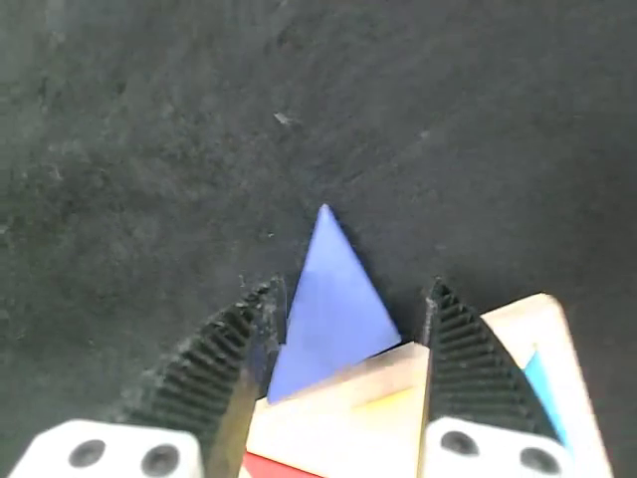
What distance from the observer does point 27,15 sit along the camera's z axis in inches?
5.15

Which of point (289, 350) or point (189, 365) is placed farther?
point (289, 350)

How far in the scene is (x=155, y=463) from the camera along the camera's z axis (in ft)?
0.242

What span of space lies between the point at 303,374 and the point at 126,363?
62 mm

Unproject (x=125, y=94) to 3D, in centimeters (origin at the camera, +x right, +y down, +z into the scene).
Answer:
(-5.6, -4.2, 13.7)

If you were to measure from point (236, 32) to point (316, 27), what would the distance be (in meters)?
0.023

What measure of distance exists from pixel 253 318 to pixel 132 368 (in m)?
0.073

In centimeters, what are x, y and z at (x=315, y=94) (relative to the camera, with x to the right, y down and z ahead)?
(0.1, -4.2, 13.8)

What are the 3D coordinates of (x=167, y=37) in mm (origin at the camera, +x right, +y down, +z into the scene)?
(-43, -57, 133)

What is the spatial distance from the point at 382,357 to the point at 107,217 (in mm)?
102

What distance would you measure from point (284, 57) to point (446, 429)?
108mm

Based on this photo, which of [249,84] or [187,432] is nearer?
[187,432]

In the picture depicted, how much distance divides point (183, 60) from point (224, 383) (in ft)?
0.312

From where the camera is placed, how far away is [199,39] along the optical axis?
134 millimetres

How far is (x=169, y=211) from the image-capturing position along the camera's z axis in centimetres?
14.6

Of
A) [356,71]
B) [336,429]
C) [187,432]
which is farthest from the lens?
[336,429]

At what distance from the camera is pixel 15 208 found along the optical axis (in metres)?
0.145

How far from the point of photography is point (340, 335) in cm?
14.9

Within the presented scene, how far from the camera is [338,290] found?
14.6 centimetres

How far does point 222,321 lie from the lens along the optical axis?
0.357 feet

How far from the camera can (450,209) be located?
0.488 ft

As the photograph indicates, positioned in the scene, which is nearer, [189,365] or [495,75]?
[189,365]

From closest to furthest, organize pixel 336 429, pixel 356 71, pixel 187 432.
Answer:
1. pixel 187 432
2. pixel 356 71
3. pixel 336 429
